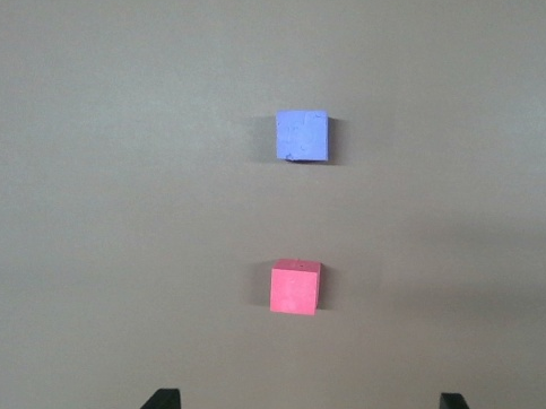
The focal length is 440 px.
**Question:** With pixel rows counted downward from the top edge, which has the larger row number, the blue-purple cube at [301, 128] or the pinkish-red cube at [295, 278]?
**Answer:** the pinkish-red cube

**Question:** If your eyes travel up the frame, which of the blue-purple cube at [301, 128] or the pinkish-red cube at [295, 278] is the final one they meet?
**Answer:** the blue-purple cube

